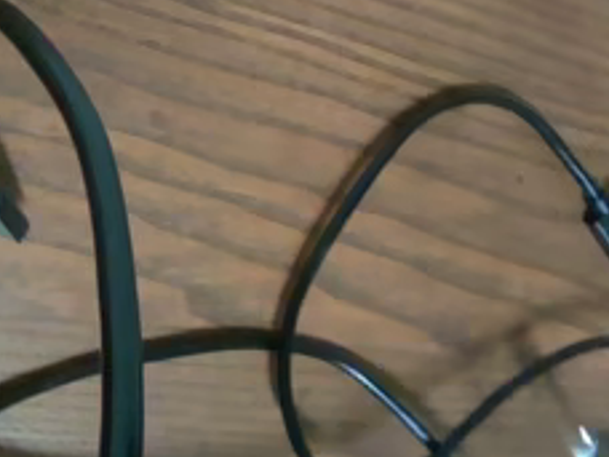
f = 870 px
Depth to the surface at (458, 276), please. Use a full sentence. Seen from the camera, the surface at (458, 276) lies at a depth of 312 millimeters.
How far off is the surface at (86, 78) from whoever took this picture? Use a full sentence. Measured from the camera, the surface at (86, 78) is 230 millimeters away.
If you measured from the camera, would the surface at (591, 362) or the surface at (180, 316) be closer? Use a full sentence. Of the surface at (591, 362) and the surface at (180, 316), the one in front from the camera's view is the surface at (180, 316).
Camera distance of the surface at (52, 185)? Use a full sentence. From the lens, the surface at (52, 185) is about 227 millimeters away.
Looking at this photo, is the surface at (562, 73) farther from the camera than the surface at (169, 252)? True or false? true
